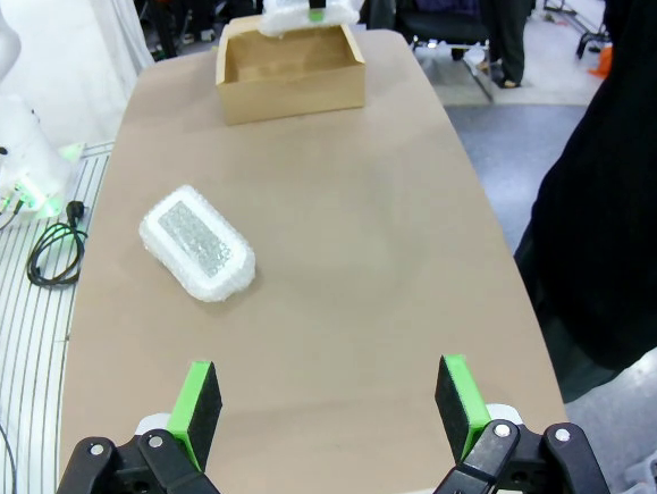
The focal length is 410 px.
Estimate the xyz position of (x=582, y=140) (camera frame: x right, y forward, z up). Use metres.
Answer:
(0.360, 0.497, 0.151)

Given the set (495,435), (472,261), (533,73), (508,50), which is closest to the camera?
(495,435)

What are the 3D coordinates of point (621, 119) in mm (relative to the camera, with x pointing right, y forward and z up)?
(363, 405, 158)

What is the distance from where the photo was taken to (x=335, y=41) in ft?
2.49

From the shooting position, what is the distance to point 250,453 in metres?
0.39

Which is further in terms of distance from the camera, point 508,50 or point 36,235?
point 508,50

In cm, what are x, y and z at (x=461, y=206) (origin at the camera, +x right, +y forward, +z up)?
(18.6, 56.0, 5.7)

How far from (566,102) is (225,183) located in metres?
2.40

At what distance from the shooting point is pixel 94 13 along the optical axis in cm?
135.9

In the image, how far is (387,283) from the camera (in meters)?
0.50

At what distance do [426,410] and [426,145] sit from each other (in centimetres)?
40.3

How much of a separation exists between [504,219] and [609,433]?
3.223 feet

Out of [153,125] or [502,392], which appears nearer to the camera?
[502,392]

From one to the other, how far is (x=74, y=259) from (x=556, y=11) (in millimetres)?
4107

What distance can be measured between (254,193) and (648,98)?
53.7cm

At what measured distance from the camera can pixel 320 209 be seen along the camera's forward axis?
567 mm

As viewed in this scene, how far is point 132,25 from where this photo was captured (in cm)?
179.4

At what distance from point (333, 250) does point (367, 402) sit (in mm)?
198

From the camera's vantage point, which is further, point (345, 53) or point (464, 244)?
point (345, 53)

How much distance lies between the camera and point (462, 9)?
207.3cm

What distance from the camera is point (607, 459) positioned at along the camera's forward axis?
1.09 metres

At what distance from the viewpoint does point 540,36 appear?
8.761ft

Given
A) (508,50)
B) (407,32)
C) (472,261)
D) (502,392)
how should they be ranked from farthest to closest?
(508,50) > (407,32) > (472,261) > (502,392)
